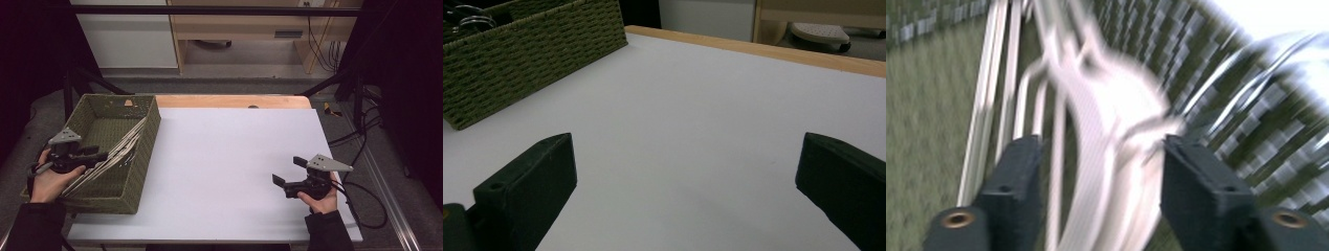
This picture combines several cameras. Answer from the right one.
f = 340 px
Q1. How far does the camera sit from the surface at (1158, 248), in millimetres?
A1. 213 millimetres

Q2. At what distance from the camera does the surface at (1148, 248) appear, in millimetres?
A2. 213 millimetres

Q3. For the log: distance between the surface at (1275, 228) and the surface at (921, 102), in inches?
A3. 10 inches

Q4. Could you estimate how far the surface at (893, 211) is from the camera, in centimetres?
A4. 21 centimetres

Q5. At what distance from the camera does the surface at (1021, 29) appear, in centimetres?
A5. 31 centimetres

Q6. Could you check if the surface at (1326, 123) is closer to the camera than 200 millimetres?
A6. yep

